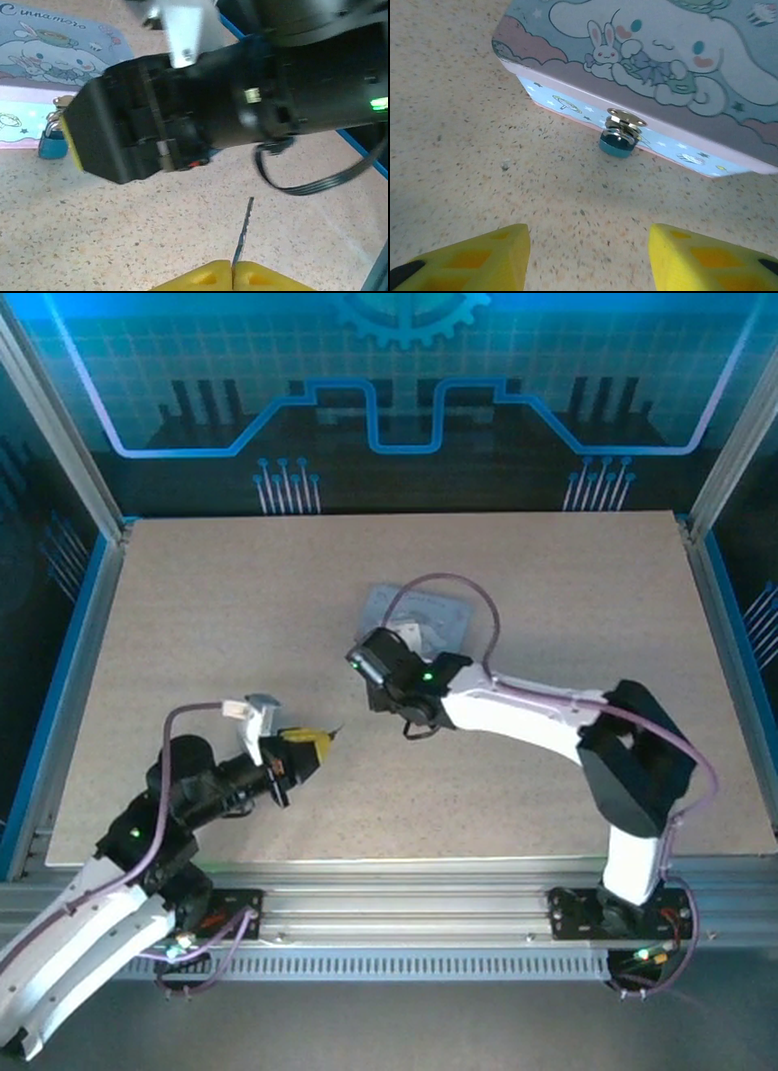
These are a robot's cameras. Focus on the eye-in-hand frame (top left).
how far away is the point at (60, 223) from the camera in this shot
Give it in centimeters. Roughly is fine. 30 cm
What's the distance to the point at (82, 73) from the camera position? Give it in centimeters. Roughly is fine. 34 cm
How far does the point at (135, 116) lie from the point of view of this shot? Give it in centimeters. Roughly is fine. 19 cm
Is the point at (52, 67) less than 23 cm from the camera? Nope
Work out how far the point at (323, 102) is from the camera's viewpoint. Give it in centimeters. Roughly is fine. 15 cm
